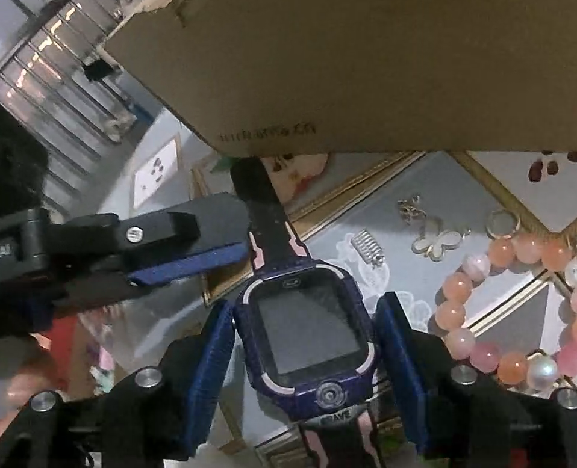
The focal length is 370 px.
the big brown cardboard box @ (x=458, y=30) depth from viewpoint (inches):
3
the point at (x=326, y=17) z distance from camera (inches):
4
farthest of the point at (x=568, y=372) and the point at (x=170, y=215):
point at (x=170, y=215)
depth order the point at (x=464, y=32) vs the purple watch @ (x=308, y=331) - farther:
purple watch @ (x=308, y=331)
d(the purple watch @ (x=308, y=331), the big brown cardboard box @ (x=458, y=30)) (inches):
4
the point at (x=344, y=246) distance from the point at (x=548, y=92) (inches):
4
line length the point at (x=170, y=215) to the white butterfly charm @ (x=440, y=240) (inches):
4
